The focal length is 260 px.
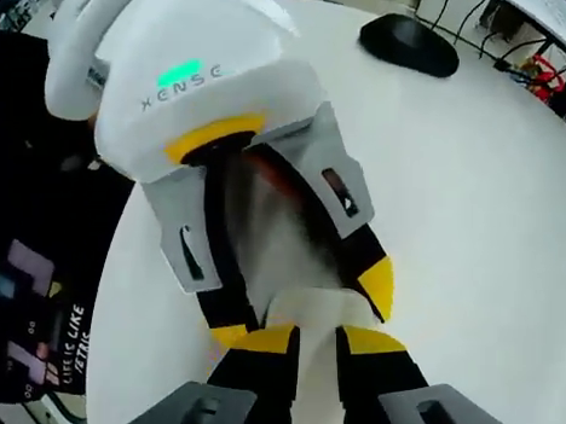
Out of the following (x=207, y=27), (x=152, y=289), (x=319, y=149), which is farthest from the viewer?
(x=152, y=289)

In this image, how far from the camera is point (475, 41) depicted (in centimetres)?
114.7

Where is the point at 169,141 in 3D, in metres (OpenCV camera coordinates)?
(-0.027, -0.016, 0.055)

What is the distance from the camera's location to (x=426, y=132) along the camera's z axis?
0.173m

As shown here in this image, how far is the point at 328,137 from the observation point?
0.380 ft

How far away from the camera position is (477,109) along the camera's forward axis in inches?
6.85

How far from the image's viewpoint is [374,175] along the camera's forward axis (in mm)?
168

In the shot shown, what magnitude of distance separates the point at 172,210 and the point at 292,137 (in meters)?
0.067

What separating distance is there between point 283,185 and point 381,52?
0.160 meters

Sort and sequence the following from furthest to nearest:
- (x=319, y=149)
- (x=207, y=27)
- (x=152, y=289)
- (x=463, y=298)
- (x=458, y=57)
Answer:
(x=458, y=57)
(x=152, y=289)
(x=463, y=298)
(x=319, y=149)
(x=207, y=27)

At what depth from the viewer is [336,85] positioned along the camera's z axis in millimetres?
190

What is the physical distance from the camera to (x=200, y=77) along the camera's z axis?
0.046 m

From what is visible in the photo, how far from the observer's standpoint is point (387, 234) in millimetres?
157

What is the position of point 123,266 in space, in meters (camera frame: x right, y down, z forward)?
(-0.128, 0.042, 0.171)

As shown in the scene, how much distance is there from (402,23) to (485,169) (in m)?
0.155

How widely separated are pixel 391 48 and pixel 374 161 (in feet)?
0.384

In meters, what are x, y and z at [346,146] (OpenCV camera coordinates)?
(0.045, -0.047, 0.175)

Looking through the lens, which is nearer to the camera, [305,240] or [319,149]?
[319,149]

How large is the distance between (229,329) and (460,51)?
34.4cm

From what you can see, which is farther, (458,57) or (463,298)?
(458,57)

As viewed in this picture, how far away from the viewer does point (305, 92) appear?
61 mm

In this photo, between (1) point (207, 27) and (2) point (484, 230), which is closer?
(1) point (207, 27)

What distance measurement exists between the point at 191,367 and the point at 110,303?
8.6 centimetres
